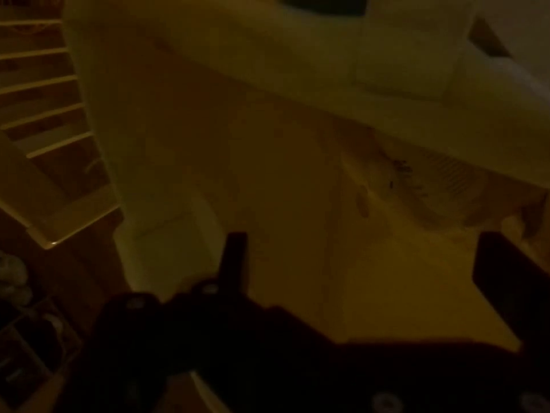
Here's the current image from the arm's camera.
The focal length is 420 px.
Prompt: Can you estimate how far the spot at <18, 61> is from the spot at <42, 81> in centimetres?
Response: 5.1

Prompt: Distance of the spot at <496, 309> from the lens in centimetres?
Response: 14.5

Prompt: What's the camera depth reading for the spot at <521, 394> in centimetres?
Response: 7.0

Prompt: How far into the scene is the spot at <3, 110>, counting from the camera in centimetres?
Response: 50.3

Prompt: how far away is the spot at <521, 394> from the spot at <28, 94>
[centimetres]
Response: 62.6

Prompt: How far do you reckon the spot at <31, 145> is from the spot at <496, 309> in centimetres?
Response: 51.5

